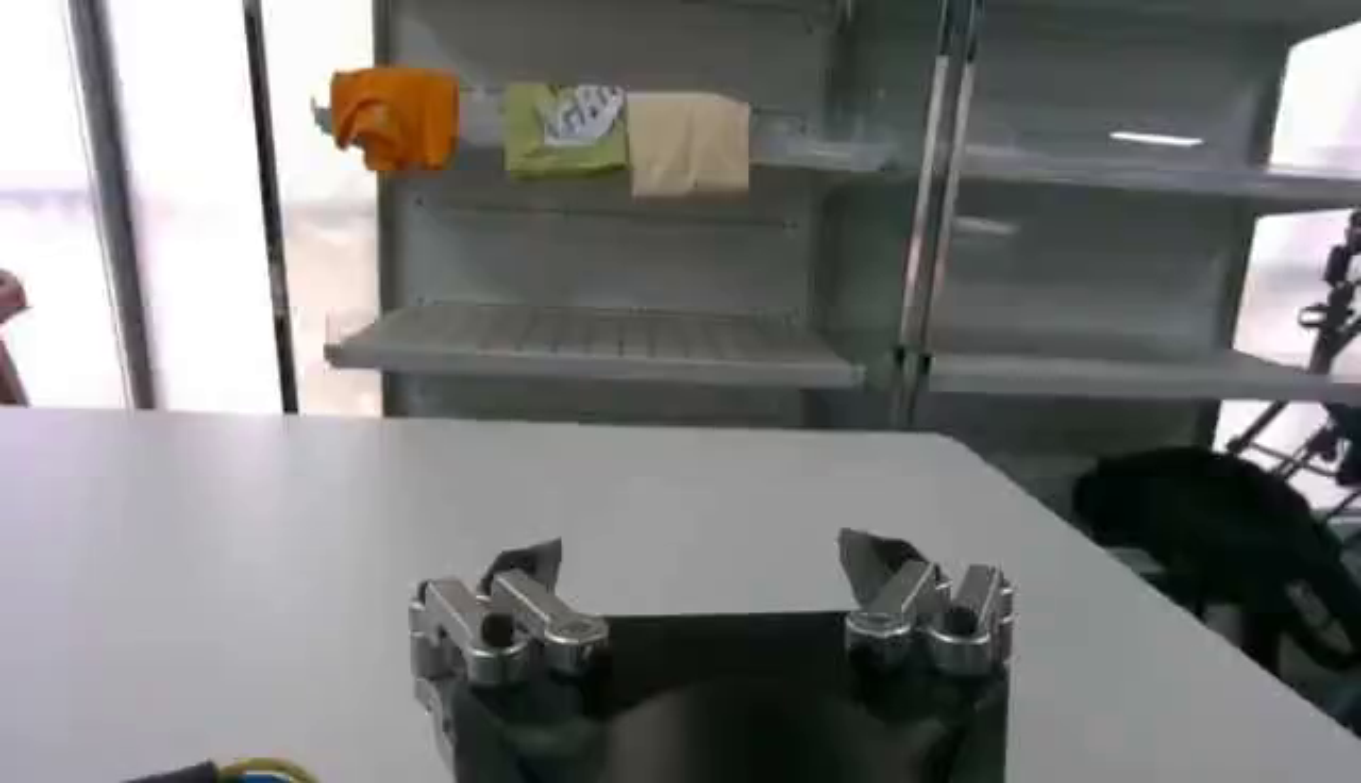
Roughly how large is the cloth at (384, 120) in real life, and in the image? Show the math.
True size ≈ 18.6 cm
Edges: (332, 120), (458, 120)
Size in the image = 458 − 332 = 126 px
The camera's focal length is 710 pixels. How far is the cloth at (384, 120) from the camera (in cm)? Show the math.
Distance from the camera = focal length × true size / size in the image = 710 × 18.6 / 126 = 104.8 cm
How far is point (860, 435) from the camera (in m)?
0.670
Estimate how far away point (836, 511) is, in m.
0.503
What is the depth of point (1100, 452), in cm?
168.1
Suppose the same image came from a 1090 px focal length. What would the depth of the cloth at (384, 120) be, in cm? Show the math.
Distance from the camera = focal length × true size / size in the image = 1090 × 18.6 / 126 = 160.9 cm
